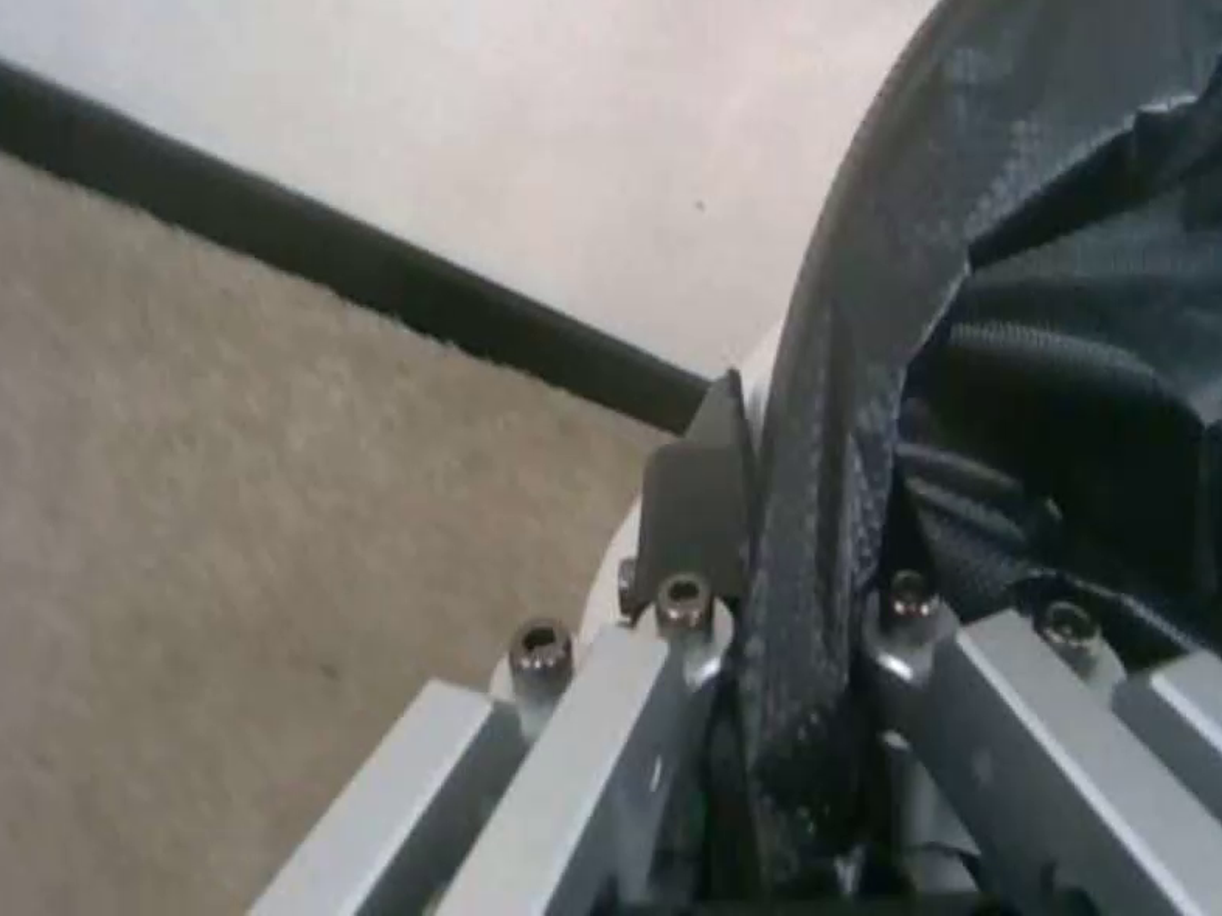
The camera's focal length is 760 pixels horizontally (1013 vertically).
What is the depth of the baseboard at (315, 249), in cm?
50.7
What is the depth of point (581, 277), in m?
0.554
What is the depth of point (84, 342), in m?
0.451
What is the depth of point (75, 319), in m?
0.454
